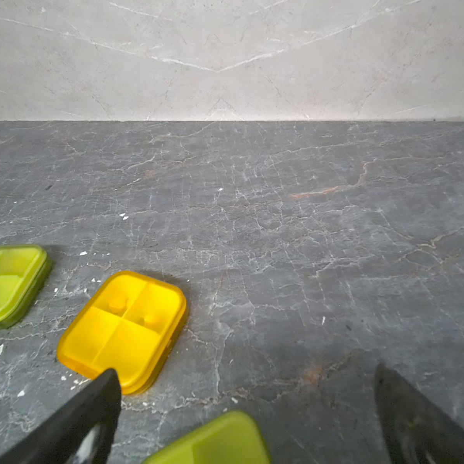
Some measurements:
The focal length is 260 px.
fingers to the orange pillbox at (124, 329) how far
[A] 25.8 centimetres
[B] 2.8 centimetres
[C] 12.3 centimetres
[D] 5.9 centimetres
C
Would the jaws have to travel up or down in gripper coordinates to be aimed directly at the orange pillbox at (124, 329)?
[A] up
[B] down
B
